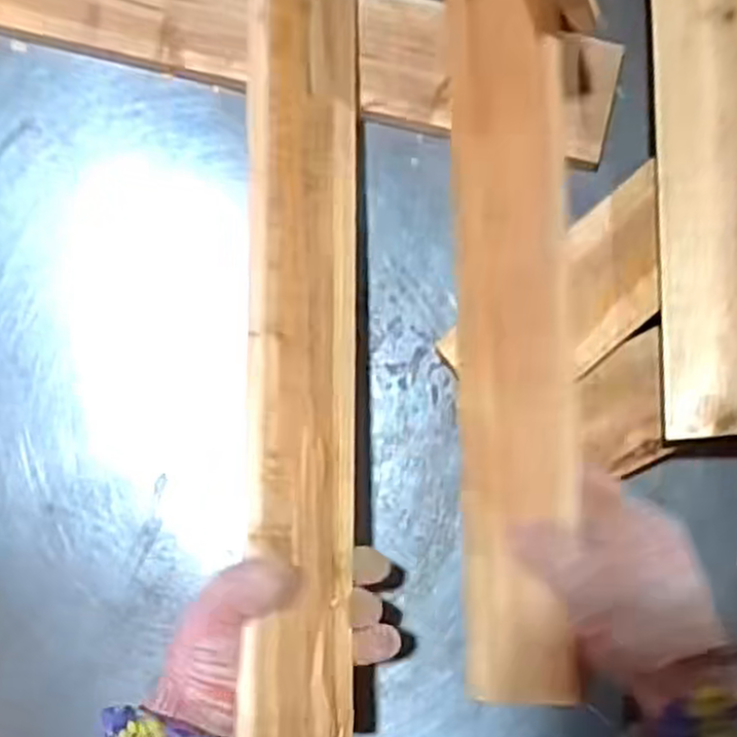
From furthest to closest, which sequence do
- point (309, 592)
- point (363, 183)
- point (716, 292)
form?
point (363, 183) → point (716, 292) → point (309, 592)

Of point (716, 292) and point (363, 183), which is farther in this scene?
point (363, 183)

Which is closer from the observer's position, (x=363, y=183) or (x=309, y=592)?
(x=309, y=592)

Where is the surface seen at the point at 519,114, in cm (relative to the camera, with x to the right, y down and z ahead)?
(8.9, -14.0, 52.9)

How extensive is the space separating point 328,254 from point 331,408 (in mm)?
93

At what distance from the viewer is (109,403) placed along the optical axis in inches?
23.12

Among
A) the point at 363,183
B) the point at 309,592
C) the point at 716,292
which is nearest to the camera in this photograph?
the point at 309,592

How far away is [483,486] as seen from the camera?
489 mm

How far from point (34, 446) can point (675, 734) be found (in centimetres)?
45.2

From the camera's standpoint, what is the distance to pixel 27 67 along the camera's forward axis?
0.608 meters

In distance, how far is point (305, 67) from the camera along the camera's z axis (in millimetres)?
538

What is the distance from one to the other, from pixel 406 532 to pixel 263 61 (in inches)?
11.78

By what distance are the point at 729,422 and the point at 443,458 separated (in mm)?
187

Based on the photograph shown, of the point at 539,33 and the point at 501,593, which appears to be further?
the point at 539,33

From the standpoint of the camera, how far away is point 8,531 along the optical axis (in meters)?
0.563

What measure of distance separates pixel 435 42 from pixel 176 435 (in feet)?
1.025

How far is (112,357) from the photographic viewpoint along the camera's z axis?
594 mm

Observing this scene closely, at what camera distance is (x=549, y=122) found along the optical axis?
20.22 inches

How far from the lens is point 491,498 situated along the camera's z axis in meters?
0.482

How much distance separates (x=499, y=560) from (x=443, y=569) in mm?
104

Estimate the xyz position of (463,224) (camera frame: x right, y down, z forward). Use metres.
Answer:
(0.059, -0.081, 0.541)

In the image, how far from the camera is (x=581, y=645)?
16.26 inches

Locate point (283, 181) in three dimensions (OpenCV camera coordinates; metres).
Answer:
(-0.047, -0.097, 0.498)
